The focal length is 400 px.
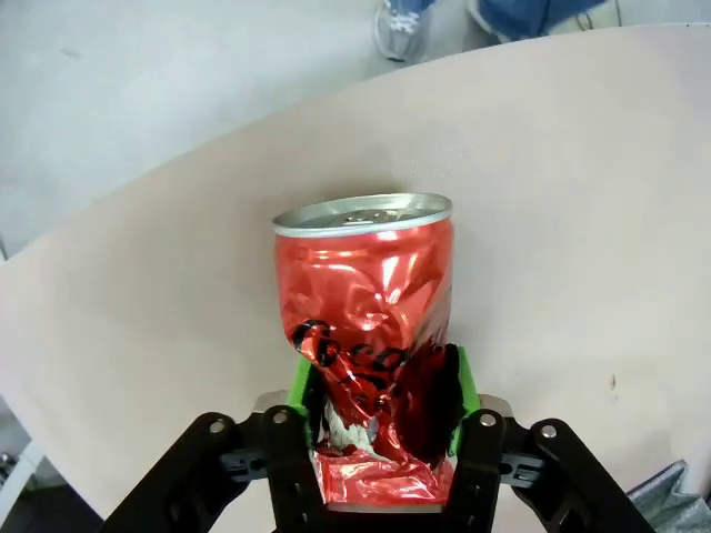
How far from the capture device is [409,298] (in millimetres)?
107

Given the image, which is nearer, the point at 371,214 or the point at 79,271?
the point at 371,214

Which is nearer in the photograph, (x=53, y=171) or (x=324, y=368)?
(x=324, y=368)

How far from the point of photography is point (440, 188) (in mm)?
138

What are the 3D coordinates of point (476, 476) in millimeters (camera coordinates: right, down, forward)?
(28, 48, 83)

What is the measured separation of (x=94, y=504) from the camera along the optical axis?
188 mm

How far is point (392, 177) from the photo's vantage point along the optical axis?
5.34 inches

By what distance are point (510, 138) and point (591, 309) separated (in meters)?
0.087

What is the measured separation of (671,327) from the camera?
0.170m

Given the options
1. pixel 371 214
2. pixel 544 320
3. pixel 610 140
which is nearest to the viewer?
pixel 371 214

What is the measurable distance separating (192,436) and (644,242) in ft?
0.635

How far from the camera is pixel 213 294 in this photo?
146 millimetres

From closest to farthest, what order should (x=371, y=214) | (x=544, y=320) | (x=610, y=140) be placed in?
(x=371, y=214)
(x=610, y=140)
(x=544, y=320)

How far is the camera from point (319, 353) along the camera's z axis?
111 millimetres

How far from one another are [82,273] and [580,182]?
204 millimetres

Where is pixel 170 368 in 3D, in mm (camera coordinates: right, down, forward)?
(-79, 41, 156)

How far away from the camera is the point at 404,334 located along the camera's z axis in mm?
109

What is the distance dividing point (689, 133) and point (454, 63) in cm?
12.3

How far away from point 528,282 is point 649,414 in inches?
5.79

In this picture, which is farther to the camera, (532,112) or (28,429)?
(28,429)

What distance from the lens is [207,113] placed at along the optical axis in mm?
955

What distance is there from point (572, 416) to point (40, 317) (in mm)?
268

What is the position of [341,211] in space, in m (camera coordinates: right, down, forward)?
(-0.004, -0.017, 0.115)
